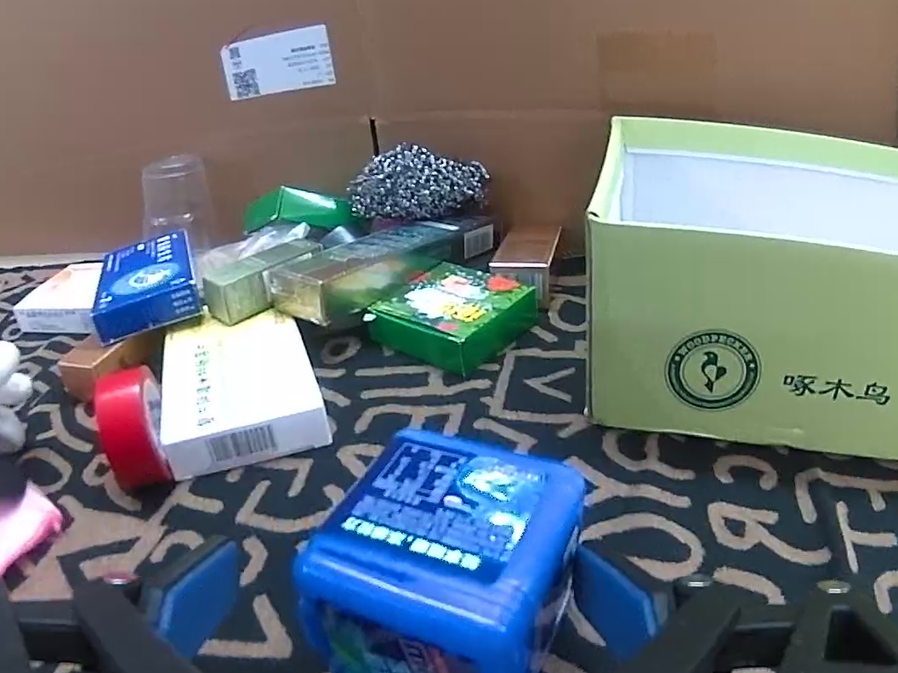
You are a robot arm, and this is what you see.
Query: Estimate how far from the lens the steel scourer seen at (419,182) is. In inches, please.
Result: 13.3 inches.
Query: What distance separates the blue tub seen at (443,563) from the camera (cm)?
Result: 11.3 centimetres.
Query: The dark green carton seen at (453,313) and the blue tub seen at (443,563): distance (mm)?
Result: 186 millimetres.
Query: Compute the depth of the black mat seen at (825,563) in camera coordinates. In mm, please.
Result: 165 millimetres.
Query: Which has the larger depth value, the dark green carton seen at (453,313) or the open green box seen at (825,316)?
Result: The dark green carton.
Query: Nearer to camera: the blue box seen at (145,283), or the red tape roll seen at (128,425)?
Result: The red tape roll.
